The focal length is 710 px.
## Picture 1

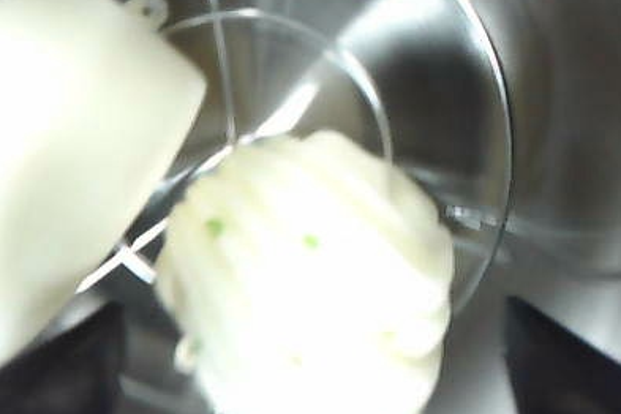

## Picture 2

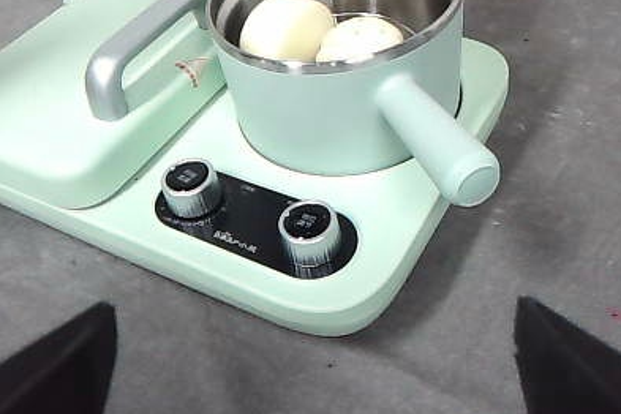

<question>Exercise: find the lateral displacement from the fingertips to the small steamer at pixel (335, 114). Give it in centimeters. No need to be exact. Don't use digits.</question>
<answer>Right one centimetre</answer>
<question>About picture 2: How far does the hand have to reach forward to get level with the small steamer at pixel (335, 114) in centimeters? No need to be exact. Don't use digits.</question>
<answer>Twenty-eight centimetres</answer>
